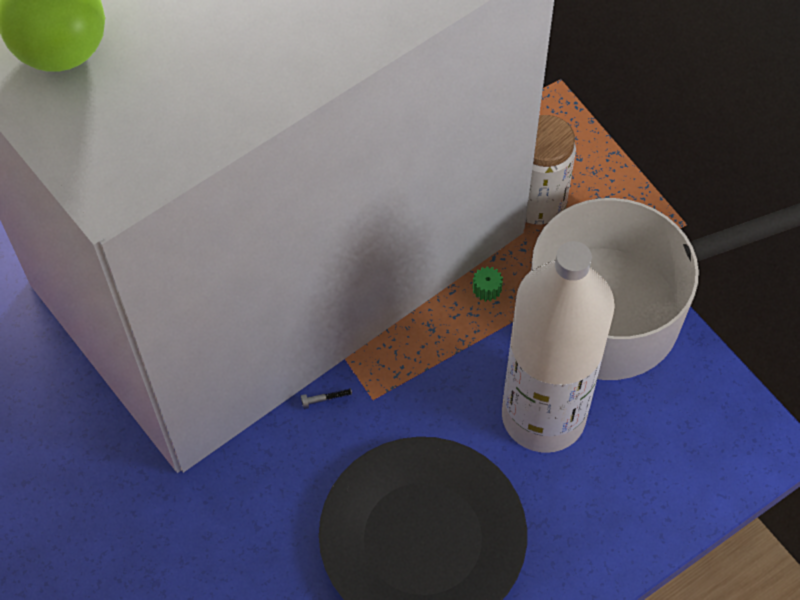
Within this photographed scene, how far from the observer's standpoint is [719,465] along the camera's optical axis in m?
1.428

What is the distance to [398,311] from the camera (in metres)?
1.496

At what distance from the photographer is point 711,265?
2039 mm

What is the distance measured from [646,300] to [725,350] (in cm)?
9.9

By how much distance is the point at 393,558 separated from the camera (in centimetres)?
137.6

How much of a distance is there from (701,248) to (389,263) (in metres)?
0.326

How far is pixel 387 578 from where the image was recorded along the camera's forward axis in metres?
1.366

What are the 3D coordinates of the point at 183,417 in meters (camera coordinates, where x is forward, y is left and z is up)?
(1.340, 0.207, -0.113)

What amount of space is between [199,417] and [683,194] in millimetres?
916

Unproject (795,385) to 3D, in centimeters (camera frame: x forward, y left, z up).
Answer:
(201.2, -56.9, -12.3)

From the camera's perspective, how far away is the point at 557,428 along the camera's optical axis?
1387 mm

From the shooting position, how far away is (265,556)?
1.382 meters

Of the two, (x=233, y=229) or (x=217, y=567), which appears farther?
(x=217, y=567)

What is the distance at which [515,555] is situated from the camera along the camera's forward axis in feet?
4.471

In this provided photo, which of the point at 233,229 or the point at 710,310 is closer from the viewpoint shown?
the point at 233,229

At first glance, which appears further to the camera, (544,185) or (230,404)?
(544,185)

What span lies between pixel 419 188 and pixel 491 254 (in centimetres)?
24.7
